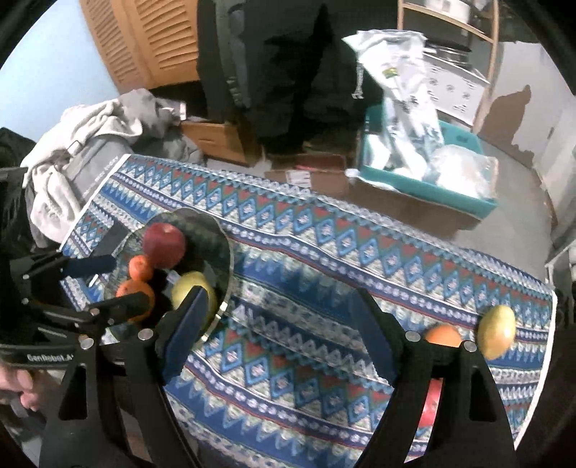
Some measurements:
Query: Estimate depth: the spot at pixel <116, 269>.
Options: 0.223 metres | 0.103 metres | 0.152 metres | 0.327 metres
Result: 0.327 metres
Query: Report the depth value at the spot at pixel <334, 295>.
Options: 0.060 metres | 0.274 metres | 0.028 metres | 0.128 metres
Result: 0.274 metres
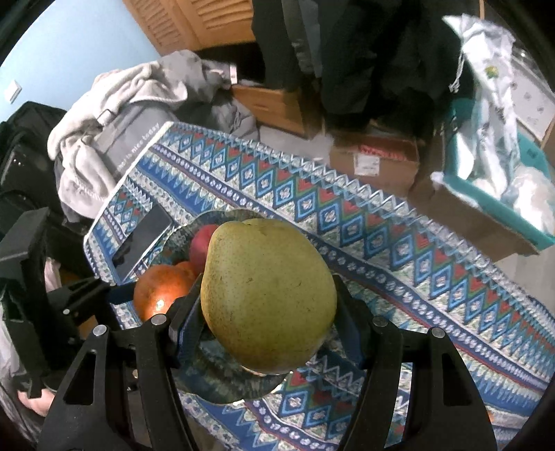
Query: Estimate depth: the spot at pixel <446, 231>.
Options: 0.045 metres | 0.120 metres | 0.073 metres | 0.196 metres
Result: 0.196 metres
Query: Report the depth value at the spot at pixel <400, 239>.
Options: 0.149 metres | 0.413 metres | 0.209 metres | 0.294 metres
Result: 0.209 metres
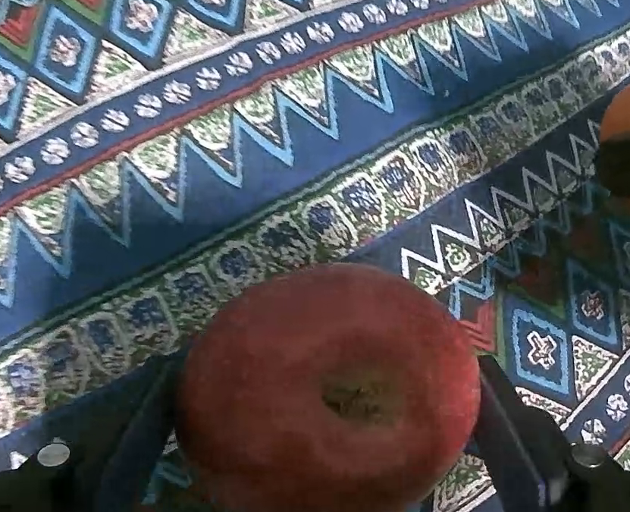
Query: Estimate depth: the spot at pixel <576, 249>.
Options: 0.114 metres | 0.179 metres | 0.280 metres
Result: 0.179 metres
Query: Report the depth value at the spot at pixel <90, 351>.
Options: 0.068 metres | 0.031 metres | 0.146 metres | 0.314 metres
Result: 0.146 metres
